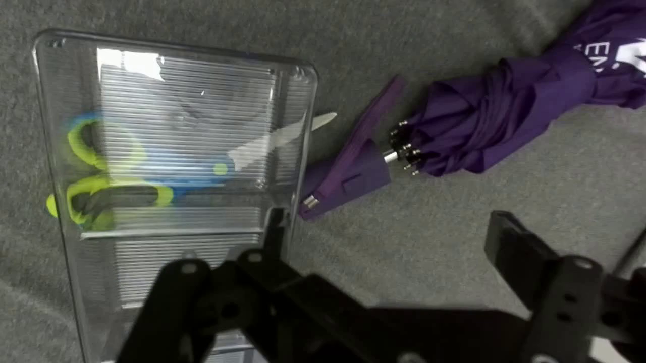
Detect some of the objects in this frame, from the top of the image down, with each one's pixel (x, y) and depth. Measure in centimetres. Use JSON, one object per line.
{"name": "purple folded umbrella", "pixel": [472, 124], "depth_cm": 25.5}
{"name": "clear plastic tray", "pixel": [160, 154], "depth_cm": 25.9}
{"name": "blue and green scissors", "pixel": [165, 191], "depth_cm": 26.9}

